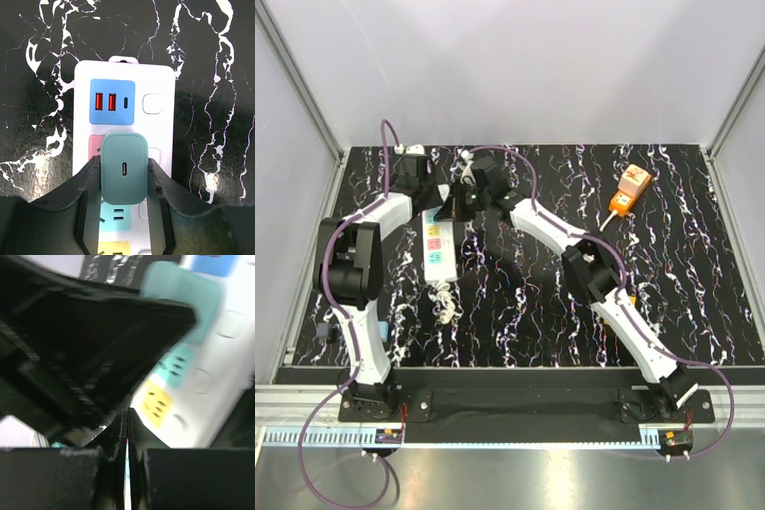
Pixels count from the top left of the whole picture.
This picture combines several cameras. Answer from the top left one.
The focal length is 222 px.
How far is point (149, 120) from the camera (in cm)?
17.1
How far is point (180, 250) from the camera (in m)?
0.063
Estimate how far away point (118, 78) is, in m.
0.165
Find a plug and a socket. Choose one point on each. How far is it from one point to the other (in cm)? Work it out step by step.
Plug: pixel (124, 183), depth ≈ 13.7 cm
Socket: pixel (159, 131), depth ≈ 17.4 cm
Offset across the image ≈ 4.2 cm
Depth offset = 17.4 − 13.7 = 3.7 cm
Total distance = √(offset across the image² + depth offset²) = √(4.2² + 3.7²) = 5.6 cm
